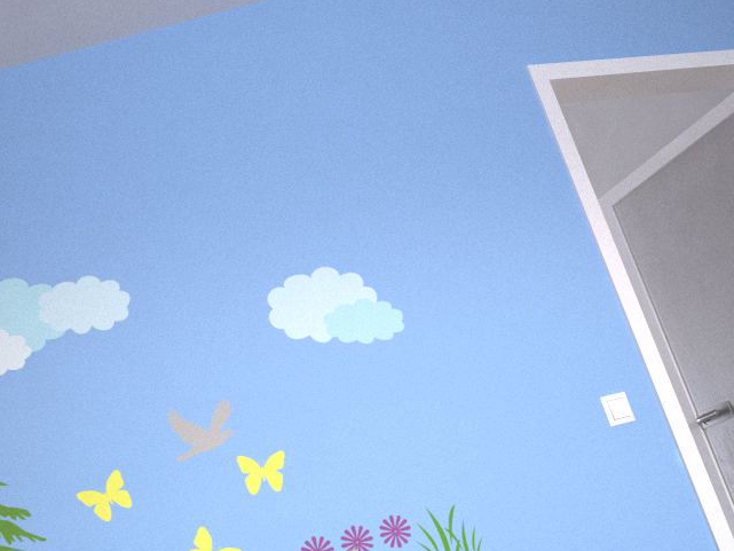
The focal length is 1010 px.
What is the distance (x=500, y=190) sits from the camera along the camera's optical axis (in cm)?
280

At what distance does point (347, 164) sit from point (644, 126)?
193 centimetres

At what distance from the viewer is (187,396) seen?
7.44ft

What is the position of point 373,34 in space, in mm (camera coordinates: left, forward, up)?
(-19, 2870, 677)

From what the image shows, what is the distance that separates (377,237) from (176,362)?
2.06 ft

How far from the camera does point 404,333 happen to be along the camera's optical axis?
8.27 ft

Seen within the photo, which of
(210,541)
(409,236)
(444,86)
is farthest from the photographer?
(444,86)

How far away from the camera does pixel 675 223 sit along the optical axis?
3870mm

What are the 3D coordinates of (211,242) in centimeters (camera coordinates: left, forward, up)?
(38, 244, 8)

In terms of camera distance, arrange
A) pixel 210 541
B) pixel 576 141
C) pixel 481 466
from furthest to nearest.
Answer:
pixel 576 141 > pixel 481 466 > pixel 210 541

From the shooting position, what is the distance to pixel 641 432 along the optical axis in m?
2.64

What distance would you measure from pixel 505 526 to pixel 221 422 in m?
0.72

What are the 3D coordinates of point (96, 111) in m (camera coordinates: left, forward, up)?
(0.66, 2.48, 0.40)

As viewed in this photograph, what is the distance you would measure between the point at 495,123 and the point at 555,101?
0.75 ft

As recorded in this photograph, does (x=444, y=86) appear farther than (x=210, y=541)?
Yes

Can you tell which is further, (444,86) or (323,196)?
(444,86)

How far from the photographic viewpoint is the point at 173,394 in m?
2.26

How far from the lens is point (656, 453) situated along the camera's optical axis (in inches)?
104

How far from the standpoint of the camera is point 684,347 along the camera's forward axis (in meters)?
3.90

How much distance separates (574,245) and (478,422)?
0.62m

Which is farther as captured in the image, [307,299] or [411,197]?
[411,197]

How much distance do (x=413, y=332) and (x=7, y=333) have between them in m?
0.96

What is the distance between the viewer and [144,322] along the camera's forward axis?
2303 mm
